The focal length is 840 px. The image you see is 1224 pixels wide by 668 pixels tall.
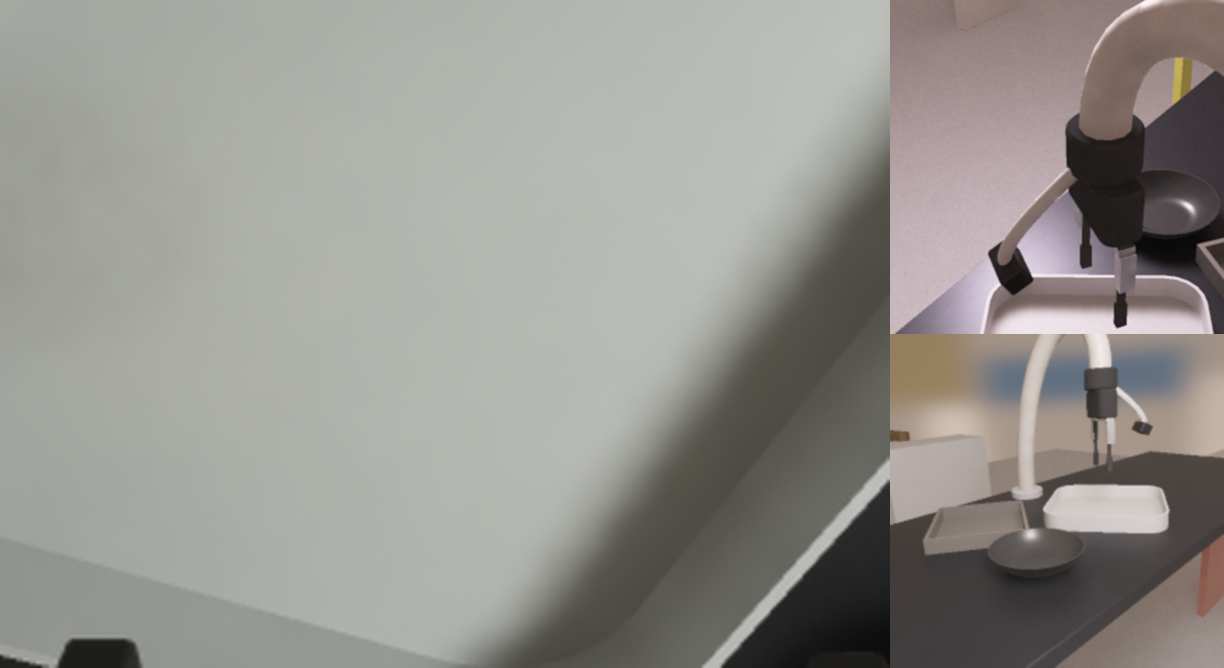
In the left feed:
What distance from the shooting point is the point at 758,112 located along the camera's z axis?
0.611 feet

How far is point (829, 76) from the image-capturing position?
183 mm

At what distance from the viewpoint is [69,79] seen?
17.1cm

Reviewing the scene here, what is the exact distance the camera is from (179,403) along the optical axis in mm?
217

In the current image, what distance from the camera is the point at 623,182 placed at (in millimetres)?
193

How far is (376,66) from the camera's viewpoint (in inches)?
6.89

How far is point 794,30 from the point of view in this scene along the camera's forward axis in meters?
0.178

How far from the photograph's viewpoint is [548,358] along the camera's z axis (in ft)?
0.711

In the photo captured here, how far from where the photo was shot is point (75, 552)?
0.793ft
